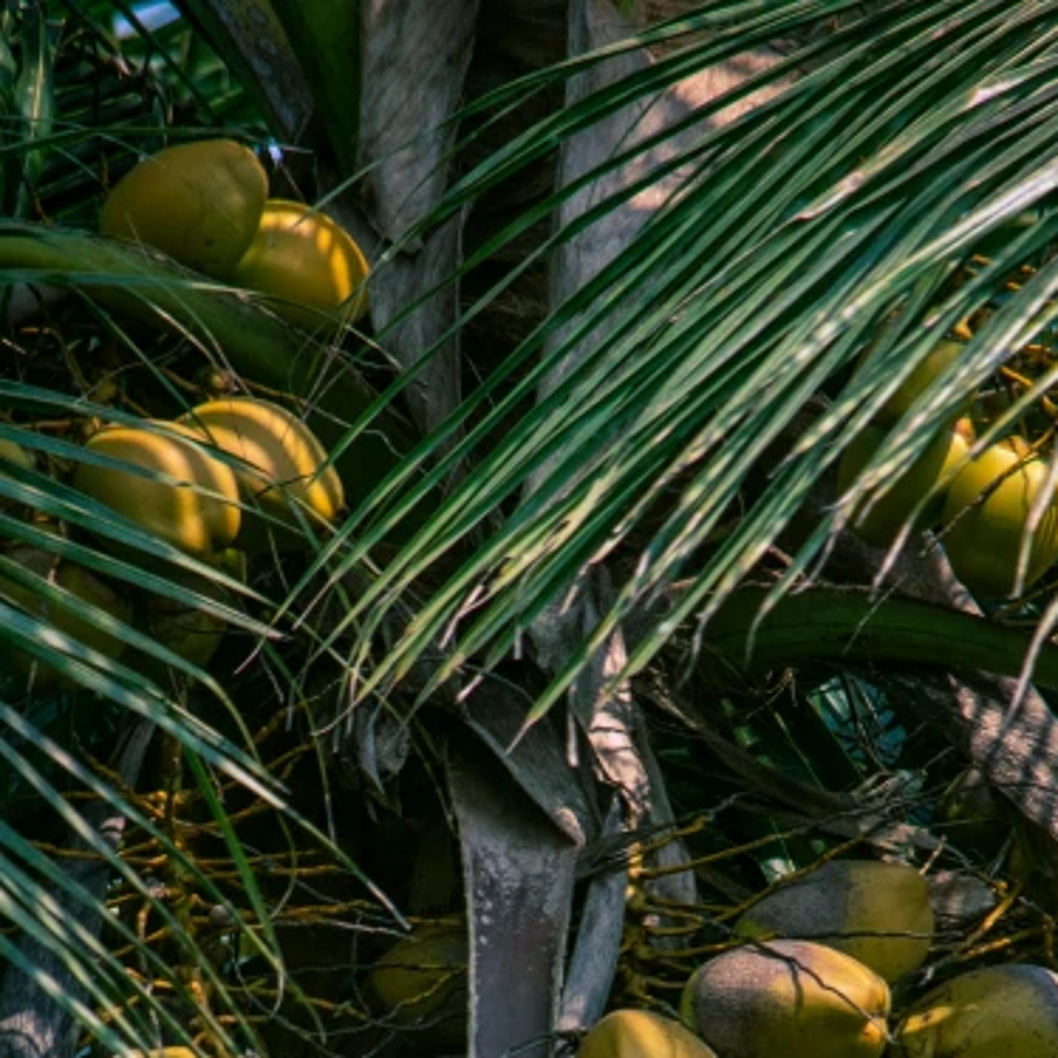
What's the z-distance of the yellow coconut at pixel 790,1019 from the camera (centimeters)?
Its depth is about 465.1 centimeters.
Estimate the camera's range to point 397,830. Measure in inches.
Roughly 203.1 inches from the viewpoint.
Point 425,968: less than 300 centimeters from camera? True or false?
false
